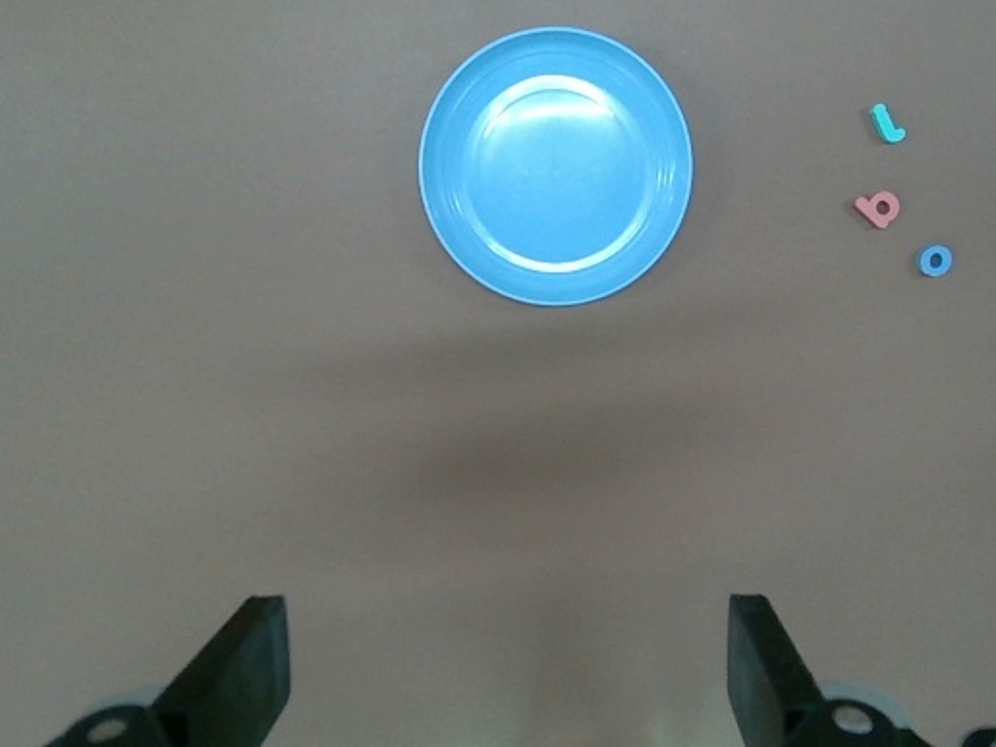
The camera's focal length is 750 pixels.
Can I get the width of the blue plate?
About 0.198 m.
